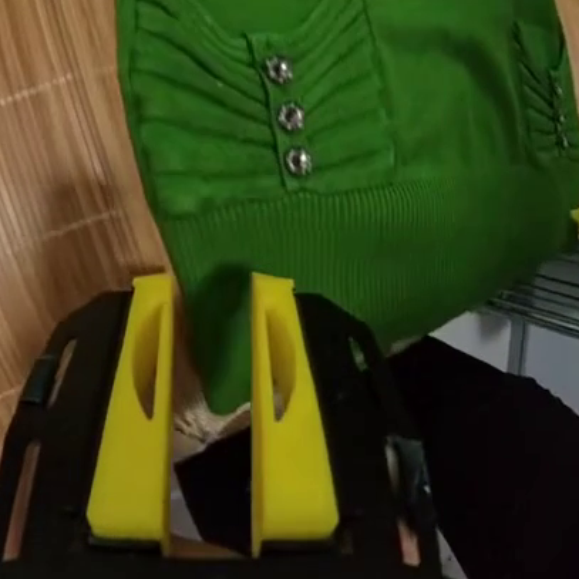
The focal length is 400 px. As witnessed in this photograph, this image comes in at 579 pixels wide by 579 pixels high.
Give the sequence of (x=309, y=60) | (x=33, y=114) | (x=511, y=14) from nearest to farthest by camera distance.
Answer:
(x=33, y=114), (x=309, y=60), (x=511, y=14)

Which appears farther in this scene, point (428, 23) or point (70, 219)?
point (428, 23)

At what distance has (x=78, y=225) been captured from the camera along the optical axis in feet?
0.543

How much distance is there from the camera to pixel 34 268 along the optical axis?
0.519 ft

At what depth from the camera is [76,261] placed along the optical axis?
16.7 cm

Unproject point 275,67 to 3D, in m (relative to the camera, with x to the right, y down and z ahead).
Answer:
(-0.004, -0.111, 0.185)

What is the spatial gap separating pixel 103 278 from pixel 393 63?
208 millimetres

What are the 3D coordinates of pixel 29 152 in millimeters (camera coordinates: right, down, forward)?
(-114, -63, 147)

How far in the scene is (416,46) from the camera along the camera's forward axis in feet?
0.748

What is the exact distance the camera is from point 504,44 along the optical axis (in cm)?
27.5

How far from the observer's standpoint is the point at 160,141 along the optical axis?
16.9cm

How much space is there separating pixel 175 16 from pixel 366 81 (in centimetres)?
11.3

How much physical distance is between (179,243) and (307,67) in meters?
0.115

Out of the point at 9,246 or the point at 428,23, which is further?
the point at 428,23

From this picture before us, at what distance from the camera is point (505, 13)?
273 mm

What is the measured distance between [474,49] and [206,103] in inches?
8.46

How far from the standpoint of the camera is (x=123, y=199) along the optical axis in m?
0.174

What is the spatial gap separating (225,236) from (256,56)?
93 millimetres

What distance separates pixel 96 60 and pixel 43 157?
53 mm

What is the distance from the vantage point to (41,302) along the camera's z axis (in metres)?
0.162

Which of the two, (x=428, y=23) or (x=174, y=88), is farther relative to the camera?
(x=428, y=23)

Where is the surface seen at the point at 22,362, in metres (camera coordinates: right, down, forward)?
(-0.127, 0.036, 0.161)

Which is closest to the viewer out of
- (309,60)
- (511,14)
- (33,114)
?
(33,114)
